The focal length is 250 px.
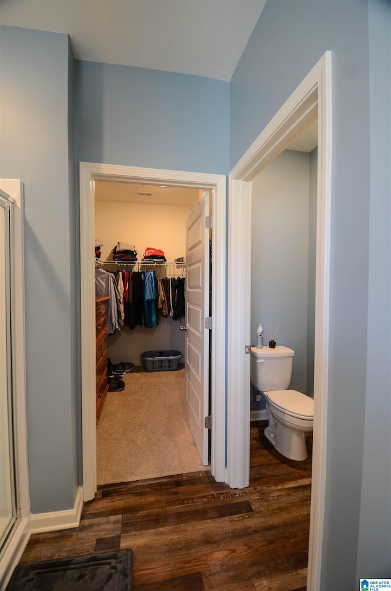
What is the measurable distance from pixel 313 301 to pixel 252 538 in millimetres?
1901

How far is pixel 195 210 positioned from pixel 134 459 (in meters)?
2.06

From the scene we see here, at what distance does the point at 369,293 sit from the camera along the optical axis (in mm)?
674

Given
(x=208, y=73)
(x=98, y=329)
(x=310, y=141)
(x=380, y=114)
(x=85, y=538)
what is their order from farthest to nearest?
(x=98, y=329), (x=310, y=141), (x=208, y=73), (x=85, y=538), (x=380, y=114)

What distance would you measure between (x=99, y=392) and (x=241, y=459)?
64.3 inches

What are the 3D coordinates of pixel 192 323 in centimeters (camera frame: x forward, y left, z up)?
(223, 2, -25)

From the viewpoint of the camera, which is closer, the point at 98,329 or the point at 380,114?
the point at 380,114

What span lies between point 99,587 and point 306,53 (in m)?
2.33

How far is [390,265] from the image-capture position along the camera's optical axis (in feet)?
2.13

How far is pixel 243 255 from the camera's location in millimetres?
1636

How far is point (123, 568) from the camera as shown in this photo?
117 cm

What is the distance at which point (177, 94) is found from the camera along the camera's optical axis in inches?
64.4

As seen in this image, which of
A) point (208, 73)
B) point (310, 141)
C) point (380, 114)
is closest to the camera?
point (380, 114)

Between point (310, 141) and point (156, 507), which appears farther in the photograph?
point (310, 141)

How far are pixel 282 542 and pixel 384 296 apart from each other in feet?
4.78

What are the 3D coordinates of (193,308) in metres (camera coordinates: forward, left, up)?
(2.17, 0.01, -0.11)

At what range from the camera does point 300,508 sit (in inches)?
60.1

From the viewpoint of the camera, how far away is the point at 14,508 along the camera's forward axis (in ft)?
4.39

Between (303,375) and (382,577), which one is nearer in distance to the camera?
(382,577)

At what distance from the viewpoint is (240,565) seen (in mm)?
1203

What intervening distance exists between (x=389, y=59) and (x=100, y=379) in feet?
9.72

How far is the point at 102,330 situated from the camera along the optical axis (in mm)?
2936

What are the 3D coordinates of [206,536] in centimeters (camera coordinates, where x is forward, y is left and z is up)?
(134, -6, -129)
